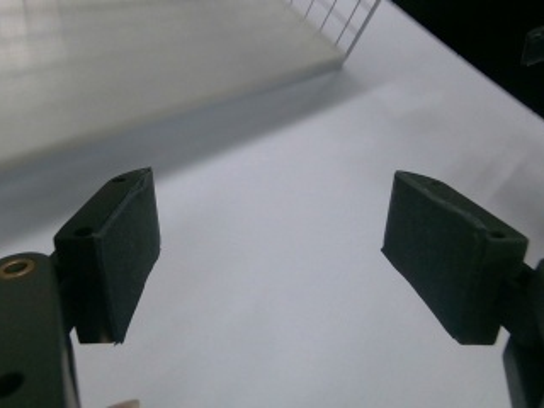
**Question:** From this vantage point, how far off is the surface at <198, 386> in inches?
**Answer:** 7.1 in

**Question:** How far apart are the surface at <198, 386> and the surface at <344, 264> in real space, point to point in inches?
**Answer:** 4.9 in

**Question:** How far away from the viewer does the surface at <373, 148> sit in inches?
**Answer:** 13.6 in

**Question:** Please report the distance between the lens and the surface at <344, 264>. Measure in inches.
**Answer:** 10.1 in

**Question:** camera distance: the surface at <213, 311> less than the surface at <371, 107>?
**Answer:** yes

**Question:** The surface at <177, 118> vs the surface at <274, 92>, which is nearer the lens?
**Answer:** the surface at <177, 118>

